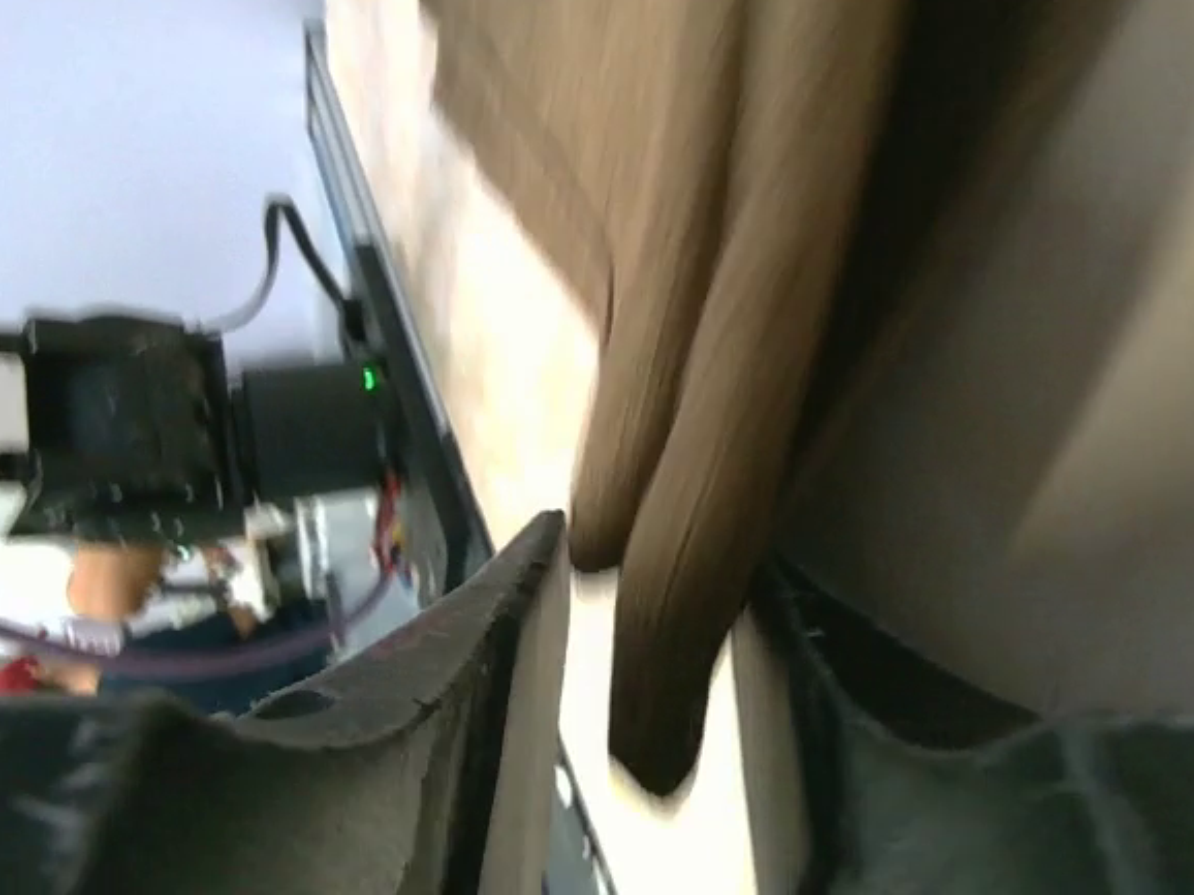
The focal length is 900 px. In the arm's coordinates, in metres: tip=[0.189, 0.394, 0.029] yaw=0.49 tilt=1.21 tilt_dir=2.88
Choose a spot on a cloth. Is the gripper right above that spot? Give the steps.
Cloth: at (726, 67)
Where the gripper would land: (650, 528)
Offset right in the picture ≈ 0.028 m
Offset up in the picture ≈ 0.068 m
Picture right, in the arm's axes = (cos(yaw), sin(yaw)) = (cos(0.49), sin(0.49)) = (0.882, 0.471)
Picture up, in the arm's axes = (-sin(yaw), cos(yaw)) = (-0.471, 0.882)
Move = offset right × picture right + offset up × picture up = 0.028 × (0.882, 0.471) + 0.068 × (-0.471, 0.882) = (-0.007, 0.073) m
Goal = tip + move = (0.189, 0.394) + (-0.007, 0.073) = (0.182, 0.467) m
Distance to move = √((-0.007)² + 0.073²) = 0.073 m
Lined up (within 0.02 m)? 0.073 ≥ 0.02, so no
